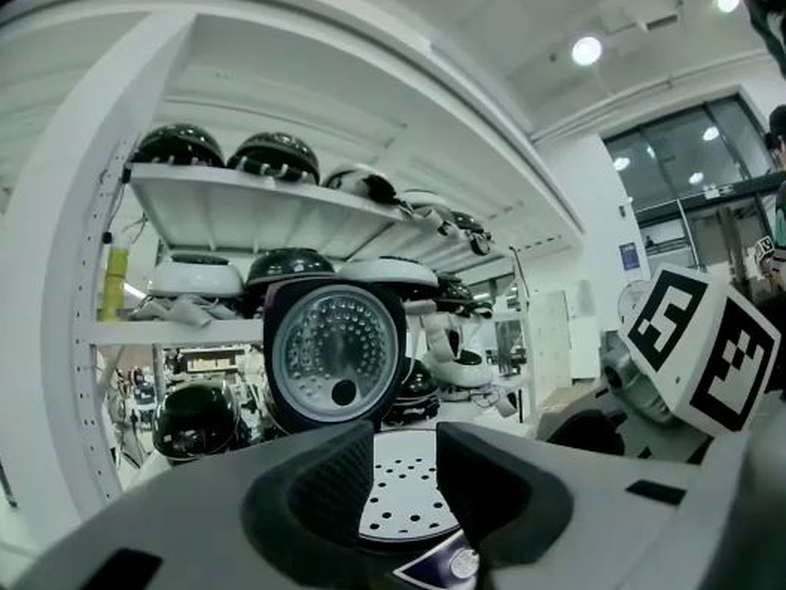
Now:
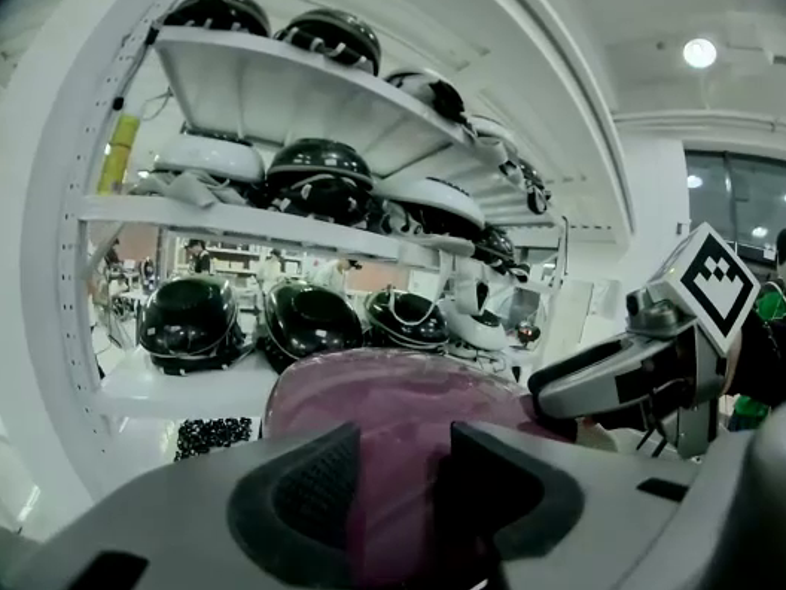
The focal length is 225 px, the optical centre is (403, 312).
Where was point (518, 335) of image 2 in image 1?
[509, 362]
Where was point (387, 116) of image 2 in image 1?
[335, 215]
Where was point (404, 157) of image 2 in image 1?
[357, 241]
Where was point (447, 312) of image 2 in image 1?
[430, 363]
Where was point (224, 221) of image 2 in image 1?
[221, 334]
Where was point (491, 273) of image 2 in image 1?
[458, 319]
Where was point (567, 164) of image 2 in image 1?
[503, 197]
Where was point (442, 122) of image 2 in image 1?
[381, 208]
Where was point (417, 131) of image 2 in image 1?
[362, 220]
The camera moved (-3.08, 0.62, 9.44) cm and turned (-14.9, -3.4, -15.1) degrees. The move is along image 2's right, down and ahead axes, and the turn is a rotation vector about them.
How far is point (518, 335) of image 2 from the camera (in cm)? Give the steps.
Same point in image 1: (509, 362)
Lens distortion: small
With the camera's turn undone = (509, 362) rotated by (14.9, 3.4, 15.1) degrees = (512, 331)
Shift in x = 512 - 518 = -6 px, too small to triangulate
Estimated depth ≈ 209.5 cm
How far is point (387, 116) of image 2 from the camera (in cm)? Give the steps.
Same point in image 1: (335, 215)
Lens distortion: too large to triangulate
Estimated depth ≈ 56.8 cm
